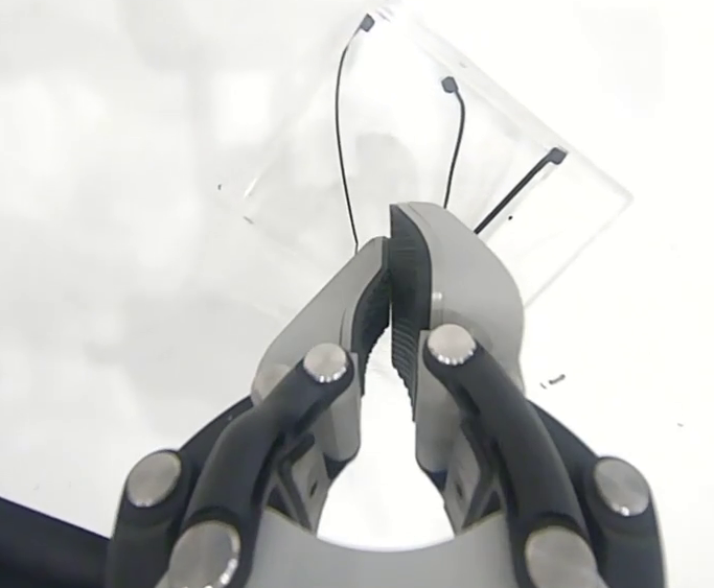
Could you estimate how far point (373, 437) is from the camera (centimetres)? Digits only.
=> 23.4
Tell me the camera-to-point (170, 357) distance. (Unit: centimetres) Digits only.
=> 20.6
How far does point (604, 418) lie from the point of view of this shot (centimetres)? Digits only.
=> 23.2
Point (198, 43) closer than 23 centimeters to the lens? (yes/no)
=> Yes
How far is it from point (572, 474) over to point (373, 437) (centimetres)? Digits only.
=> 16.6
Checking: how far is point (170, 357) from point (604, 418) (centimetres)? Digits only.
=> 20.5
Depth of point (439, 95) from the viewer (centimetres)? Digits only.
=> 14.9
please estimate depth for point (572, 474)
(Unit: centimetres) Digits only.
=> 7.5
